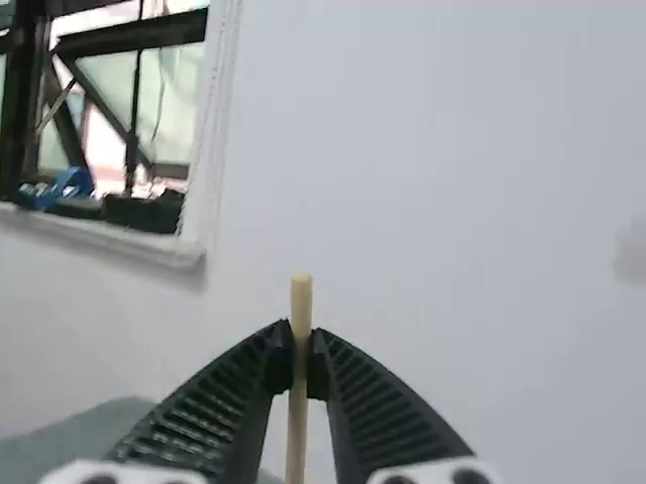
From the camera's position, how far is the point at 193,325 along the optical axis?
0.667 metres

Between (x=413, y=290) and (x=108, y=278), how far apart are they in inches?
21.25

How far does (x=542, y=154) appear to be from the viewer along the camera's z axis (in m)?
0.416

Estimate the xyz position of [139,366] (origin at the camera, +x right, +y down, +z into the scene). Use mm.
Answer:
(-285, 209, 735)

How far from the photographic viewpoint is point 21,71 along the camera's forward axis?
1.013 m

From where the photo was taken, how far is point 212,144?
640mm

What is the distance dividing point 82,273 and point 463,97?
27.49 inches

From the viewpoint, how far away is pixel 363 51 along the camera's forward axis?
1.670 feet

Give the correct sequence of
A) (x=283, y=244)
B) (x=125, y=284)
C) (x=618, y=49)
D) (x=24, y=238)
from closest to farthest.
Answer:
(x=618, y=49) < (x=283, y=244) < (x=125, y=284) < (x=24, y=238)

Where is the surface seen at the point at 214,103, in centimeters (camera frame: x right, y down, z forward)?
(-14.3, -18.3, 63.5)

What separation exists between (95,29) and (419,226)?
0.800 meters

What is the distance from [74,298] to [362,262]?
23.14 inches

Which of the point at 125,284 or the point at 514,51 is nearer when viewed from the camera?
the point at 514,51

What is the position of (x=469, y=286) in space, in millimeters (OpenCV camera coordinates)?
(150, 50, 453)

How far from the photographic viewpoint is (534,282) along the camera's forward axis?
42.1 centimetres

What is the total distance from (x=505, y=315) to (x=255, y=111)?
387 mm

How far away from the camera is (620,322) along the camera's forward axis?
1.266 feet

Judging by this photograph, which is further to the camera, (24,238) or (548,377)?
(24,238)

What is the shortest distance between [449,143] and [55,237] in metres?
0.745

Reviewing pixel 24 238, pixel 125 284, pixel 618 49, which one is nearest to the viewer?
pixel 618 49

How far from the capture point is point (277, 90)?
1.894 ft

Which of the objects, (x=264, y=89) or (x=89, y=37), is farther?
(x=89, y=37)

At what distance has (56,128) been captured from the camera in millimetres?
1005
